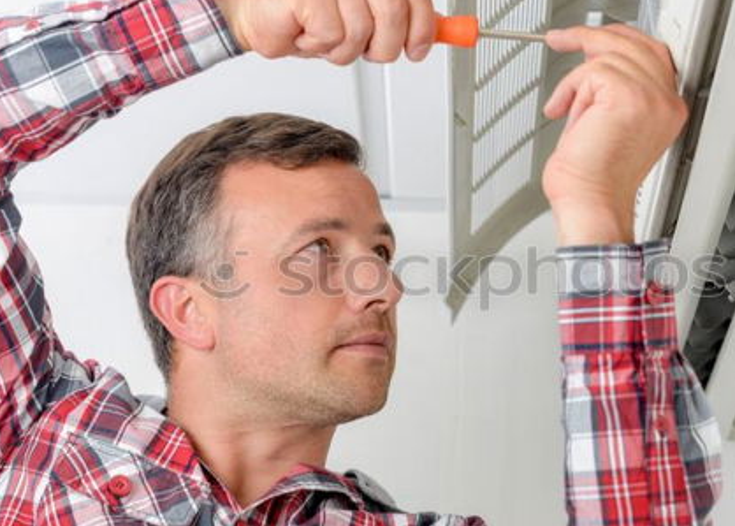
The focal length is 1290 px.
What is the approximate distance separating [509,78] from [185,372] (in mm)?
432

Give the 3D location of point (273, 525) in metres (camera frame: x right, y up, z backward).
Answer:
(-0.08, -0.23, -1.13)

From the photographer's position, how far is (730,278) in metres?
1.19

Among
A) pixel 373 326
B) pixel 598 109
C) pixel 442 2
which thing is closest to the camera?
pixel 598 109

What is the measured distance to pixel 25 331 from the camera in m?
1.20

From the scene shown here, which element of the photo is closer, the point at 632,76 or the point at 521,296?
the point at 632,76

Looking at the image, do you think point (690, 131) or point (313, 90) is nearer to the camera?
point (690, 131)

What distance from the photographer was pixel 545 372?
1625 millimetres

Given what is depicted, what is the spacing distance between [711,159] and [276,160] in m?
0.46

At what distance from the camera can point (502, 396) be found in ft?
5.37

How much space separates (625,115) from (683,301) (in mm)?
321

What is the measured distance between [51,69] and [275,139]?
0.84ft

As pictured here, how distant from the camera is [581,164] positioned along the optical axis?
0.93 meters

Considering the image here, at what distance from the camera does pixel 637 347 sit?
0.92 m

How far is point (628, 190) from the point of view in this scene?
3.08 ft

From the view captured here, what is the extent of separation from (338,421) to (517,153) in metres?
0.38

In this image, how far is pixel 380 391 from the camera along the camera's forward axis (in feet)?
3.86

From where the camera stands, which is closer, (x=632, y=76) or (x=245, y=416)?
(x=632, y=76)

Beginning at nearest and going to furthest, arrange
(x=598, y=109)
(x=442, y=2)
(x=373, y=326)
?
(x=598, y=109) < (x=373, y=326) < (x=442, y=2)

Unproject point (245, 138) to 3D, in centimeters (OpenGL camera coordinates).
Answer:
(-12, 12, -128)

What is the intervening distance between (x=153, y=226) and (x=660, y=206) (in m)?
0.53

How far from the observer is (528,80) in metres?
1.29

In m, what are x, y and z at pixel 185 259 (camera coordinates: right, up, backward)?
(-0.18, 0.00, -1.27)
